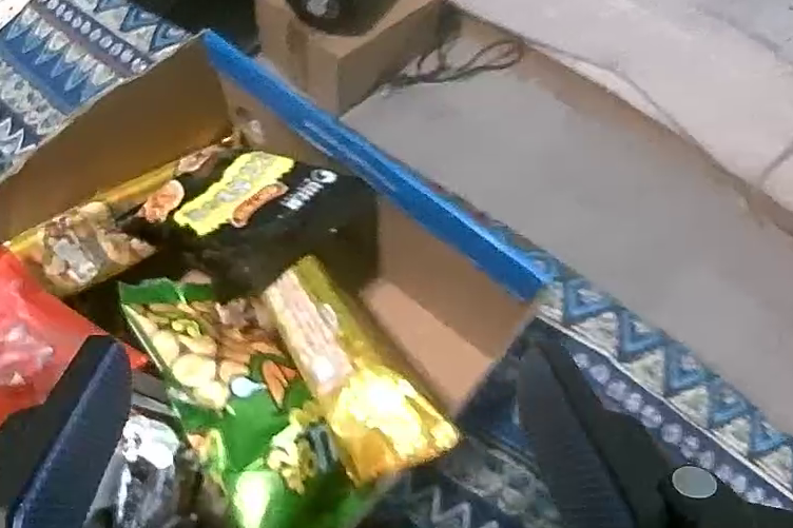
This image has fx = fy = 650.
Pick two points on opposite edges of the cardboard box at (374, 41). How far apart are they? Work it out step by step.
True size ≈ 26.3 cm
Edge pixels: (264, 54), (438, 35)
Size in pixels = √((438 - 264)² + (54 - 35)²) = 175 px
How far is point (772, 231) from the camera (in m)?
0.774
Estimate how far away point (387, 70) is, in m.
0.931
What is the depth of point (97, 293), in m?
0.343
